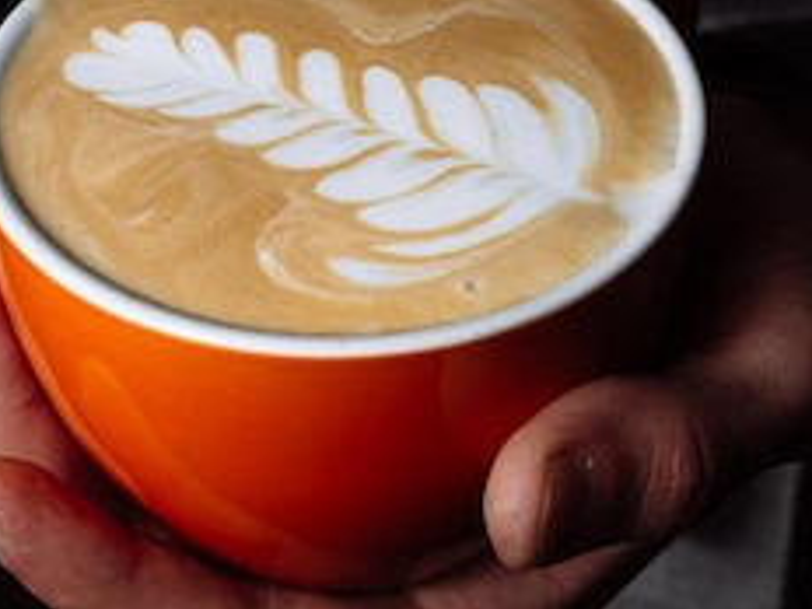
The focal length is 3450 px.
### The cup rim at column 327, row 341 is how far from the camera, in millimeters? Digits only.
481

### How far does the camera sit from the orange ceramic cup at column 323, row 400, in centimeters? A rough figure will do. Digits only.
48

